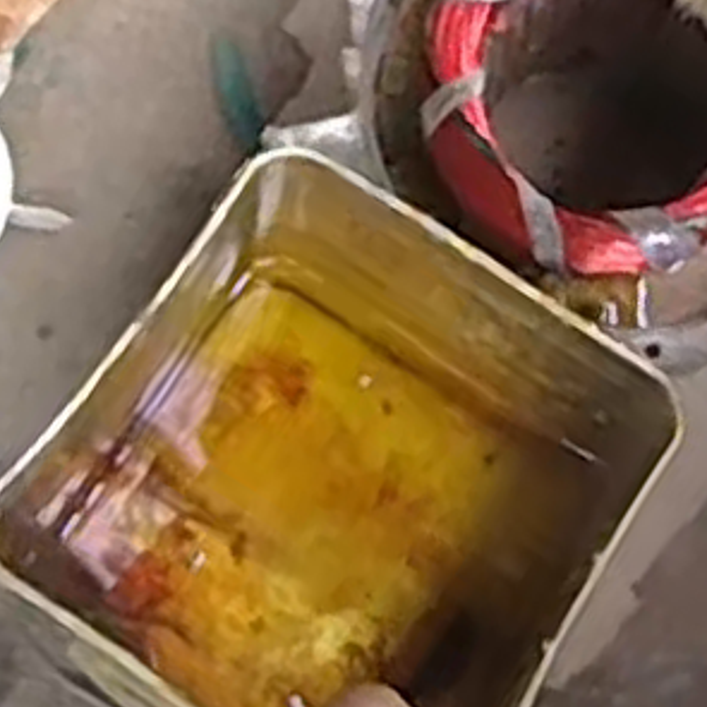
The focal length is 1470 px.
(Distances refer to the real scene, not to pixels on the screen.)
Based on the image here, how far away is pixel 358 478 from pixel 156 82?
0.277 meters

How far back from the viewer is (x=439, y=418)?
1.293 ft

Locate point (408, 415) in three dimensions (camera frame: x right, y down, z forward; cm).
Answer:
(1.5, 1.6, 39.3)

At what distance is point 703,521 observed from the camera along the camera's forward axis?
1.876 feet

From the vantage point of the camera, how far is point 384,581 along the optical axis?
0.380 m

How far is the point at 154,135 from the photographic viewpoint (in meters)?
0.604

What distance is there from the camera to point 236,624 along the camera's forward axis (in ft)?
1.231

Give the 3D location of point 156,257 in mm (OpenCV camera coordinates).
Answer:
(-79, -39, 599)

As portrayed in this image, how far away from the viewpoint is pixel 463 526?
38.7 centimetres

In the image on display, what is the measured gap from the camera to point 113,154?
60.3cm

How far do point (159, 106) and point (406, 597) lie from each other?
295 mm

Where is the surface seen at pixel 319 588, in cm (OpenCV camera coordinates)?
(-0.8, 5.8, 37.8)

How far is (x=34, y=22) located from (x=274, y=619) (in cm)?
33.6

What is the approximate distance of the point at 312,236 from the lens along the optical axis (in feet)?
1.218

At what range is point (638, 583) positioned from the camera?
569mm

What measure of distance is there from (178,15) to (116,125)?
54mm

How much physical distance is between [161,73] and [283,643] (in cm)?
30.7
